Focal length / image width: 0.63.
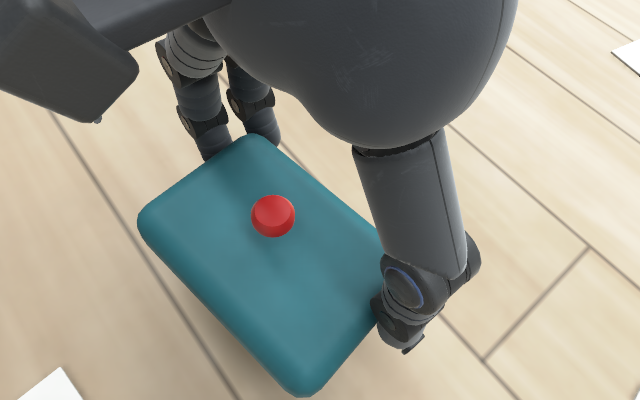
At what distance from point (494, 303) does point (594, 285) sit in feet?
0.28

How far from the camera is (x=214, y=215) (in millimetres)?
210

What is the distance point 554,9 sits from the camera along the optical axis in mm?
492

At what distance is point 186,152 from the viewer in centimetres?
34.0

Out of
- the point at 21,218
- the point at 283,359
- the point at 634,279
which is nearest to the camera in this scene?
the point at 283,359

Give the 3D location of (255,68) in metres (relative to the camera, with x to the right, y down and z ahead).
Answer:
(-0.017, -0.035, 0.108)

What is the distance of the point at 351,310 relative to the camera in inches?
7.50

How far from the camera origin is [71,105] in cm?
8.0

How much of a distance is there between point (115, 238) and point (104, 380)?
9.6 centimetres

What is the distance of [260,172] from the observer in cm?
22.5

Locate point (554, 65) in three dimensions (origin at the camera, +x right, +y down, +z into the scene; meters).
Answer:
(0.252, -0.145, 0.440)

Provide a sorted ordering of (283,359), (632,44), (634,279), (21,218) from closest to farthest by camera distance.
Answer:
(283,359) < (21,218) < (634,279) < (632,44)

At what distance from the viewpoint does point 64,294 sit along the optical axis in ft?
0.90

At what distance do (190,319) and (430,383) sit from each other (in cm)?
16.4

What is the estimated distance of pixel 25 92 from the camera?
7.2cm

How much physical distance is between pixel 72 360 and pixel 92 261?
0.215 ft

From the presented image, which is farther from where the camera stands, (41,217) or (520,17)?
(520,17)

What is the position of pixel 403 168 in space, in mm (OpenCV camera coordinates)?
(24, -9, 118)

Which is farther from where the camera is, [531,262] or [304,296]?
[531,262]

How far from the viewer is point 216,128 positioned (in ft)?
0.76

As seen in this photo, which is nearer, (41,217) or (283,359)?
(283,359)

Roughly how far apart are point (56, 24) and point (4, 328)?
0.27 metres

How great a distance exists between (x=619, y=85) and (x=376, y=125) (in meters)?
0.46
